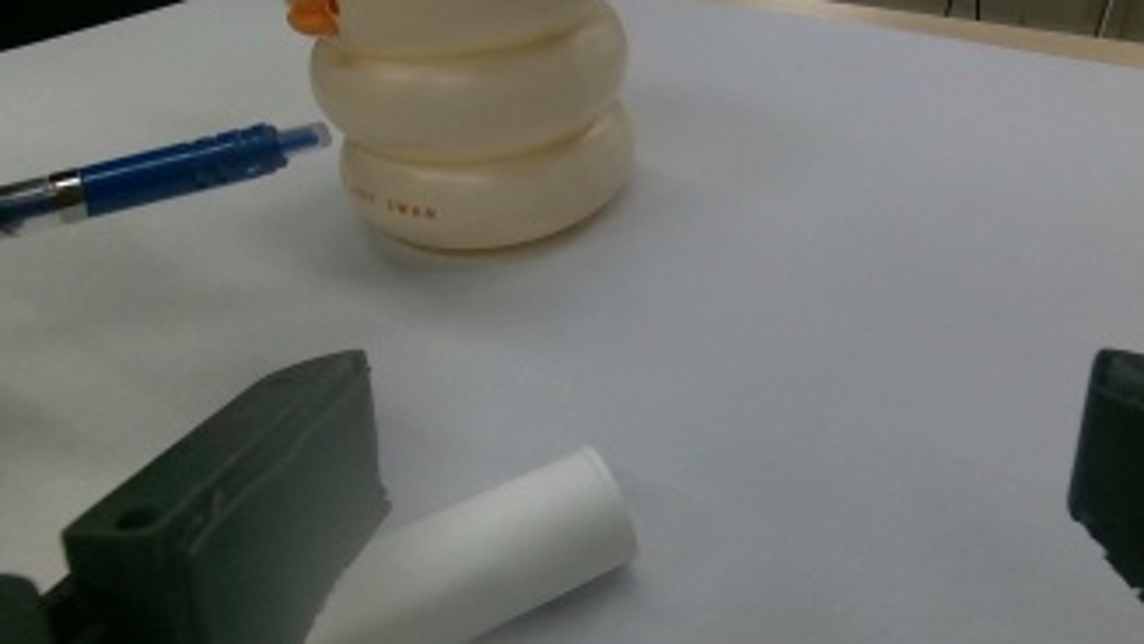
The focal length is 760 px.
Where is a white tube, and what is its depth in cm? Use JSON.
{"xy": [491, 558], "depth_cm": 13.6}
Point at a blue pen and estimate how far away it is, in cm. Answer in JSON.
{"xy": [155, 176], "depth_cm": 16.6}
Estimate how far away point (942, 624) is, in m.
0.143
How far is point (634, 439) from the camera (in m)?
0.184
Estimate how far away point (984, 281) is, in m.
0.226
